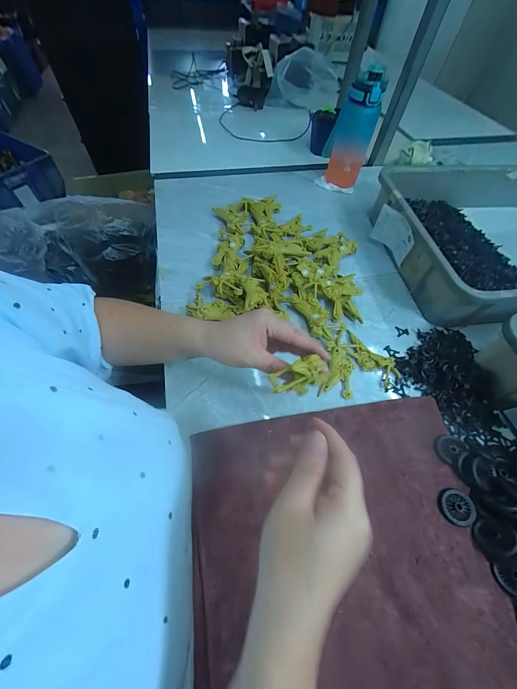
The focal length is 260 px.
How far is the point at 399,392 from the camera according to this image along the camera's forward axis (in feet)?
1.294

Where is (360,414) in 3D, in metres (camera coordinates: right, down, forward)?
(0.141, 0.097, 0.365)

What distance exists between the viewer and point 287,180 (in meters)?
0.723

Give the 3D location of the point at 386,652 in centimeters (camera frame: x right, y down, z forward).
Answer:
(12.1, 29.0, 24.9)

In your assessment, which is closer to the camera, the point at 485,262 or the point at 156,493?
the point at 156,493

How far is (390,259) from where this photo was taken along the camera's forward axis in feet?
1.800

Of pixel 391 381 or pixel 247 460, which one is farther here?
pixel 391 381

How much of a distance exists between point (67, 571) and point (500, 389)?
0.516m

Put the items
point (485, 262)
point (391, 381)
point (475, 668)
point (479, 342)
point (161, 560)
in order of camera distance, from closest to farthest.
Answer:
point (161, 560)
point (475, 668)
point (391, 381)
point (479, 342)
point (485, 262)

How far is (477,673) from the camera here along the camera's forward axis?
0.245m

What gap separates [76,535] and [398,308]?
523 mm

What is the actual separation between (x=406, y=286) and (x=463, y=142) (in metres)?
0.734

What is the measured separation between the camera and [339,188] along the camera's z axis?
678 mm

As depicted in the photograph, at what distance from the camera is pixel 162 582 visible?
200 millimetres

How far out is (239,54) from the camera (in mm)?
1140

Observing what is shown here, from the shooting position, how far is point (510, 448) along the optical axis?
1.176ft

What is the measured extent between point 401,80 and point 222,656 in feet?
3.314

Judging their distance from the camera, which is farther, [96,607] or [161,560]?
[161,560]

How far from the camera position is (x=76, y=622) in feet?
0.491

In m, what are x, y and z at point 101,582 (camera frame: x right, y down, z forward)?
(-0.100, 0.151, 0.168)

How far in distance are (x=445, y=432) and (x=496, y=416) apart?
9.4cm

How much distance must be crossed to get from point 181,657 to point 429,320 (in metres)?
0.523

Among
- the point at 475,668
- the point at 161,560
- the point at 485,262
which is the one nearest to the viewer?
the point at 161,560
